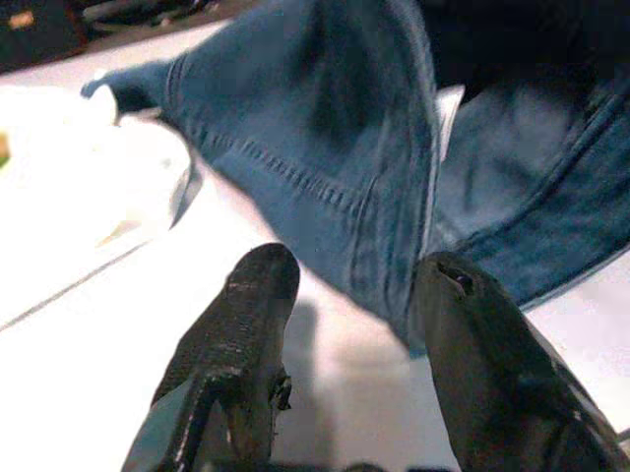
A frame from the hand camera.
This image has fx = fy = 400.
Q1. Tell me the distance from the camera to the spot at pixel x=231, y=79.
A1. Roughly 0.215 m.

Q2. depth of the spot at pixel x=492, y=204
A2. It's 0.161 m away.

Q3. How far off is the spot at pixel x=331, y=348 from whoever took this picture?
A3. The spot at pixel x=331, y=348 sits about 0.132 m away.

